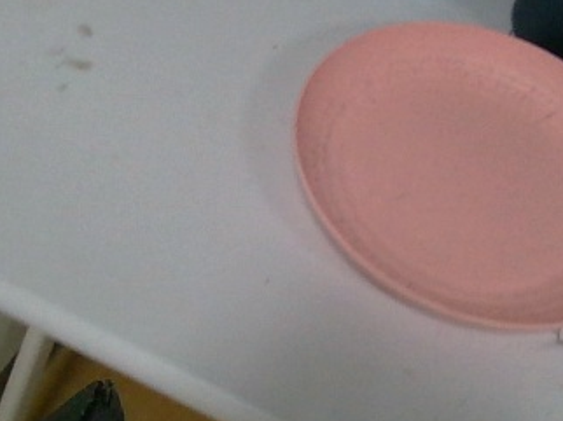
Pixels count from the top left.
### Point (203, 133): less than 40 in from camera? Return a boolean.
True

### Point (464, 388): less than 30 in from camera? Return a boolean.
True

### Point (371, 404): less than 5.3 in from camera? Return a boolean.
False

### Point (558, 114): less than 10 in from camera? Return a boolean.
False

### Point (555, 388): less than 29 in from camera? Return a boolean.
True

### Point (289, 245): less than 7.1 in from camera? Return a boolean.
False

